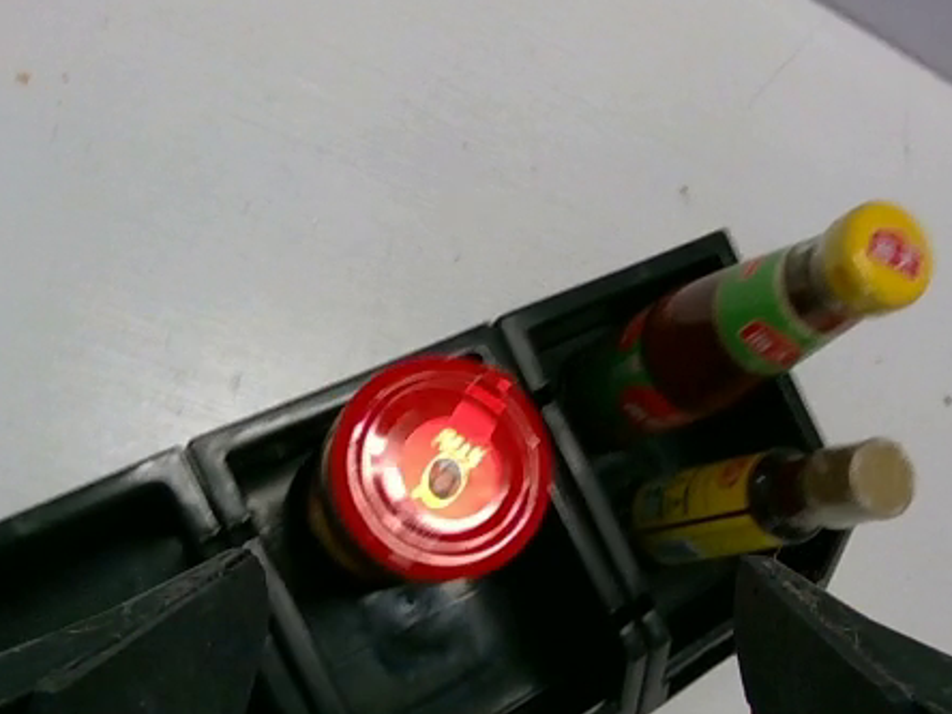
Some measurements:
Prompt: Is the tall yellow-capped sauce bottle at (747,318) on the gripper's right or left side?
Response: Right

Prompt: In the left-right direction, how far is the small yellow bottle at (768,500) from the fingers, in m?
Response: Right: 0.095 meters

